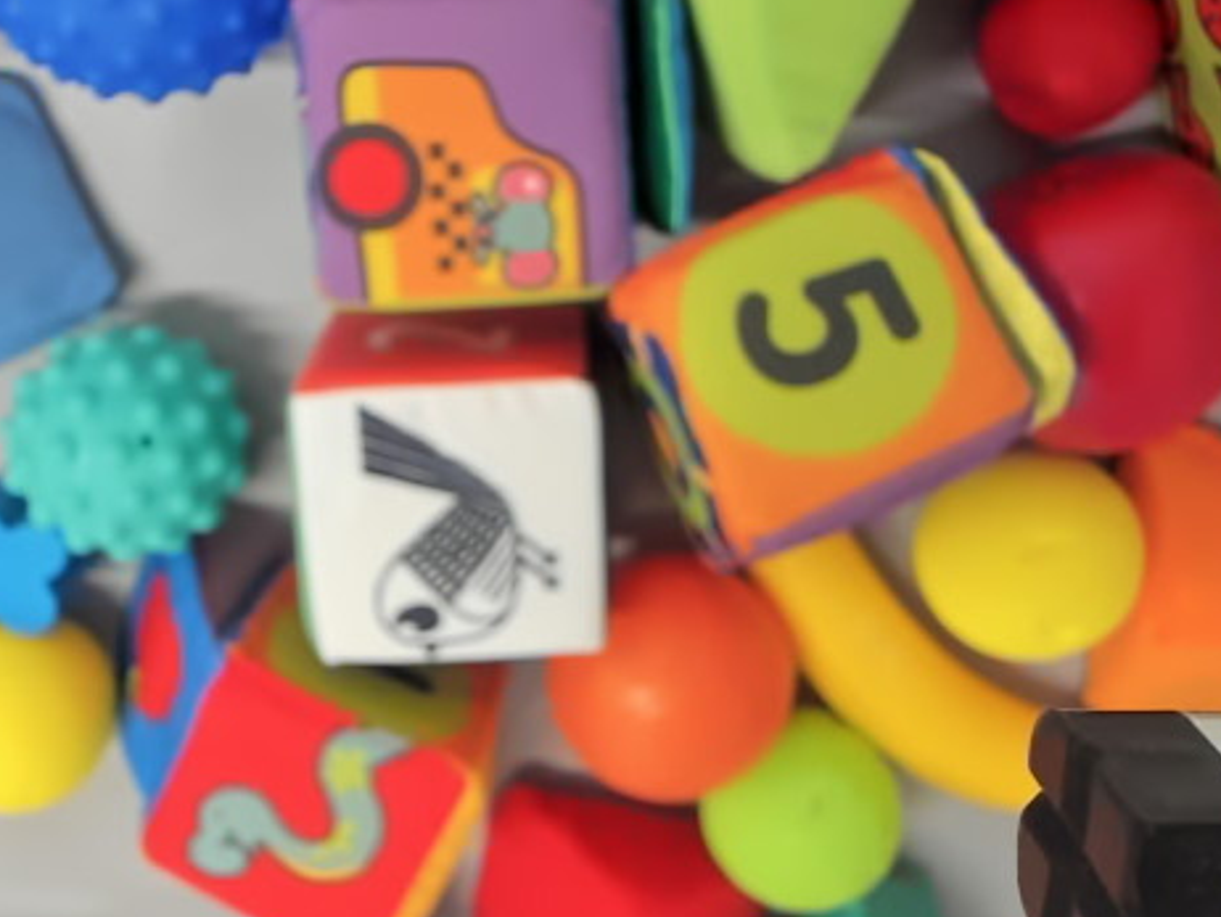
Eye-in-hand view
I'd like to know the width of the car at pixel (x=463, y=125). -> A grasp on the car at pixel (x=463, y=125) requires a jaw opening of about 5.9 centimeters.
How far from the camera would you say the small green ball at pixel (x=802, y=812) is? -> The camera is separated from the small green ball at pixel (x=802, y=812) by 38.8 centimeters.
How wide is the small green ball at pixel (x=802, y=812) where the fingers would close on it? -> For the small green ball at pixel (x=802, y=812), the width is 5.6 centimeters.
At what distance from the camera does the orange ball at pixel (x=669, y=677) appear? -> The depth of the orange ball at pixel (x=669, y=677) is 36.2 centimeters.
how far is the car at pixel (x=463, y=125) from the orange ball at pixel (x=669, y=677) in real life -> The car at pixel (x=463, y=125) lies at a distance from the orange ball at pixel (x=669, y=677) of about 15.9 centimeters.
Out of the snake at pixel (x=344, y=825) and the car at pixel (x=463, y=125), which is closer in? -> Comparing how far the snake at pixel (x=344, y=825) and the car at pixel (x=463, y=125) are from the camera, the nearer is the car.
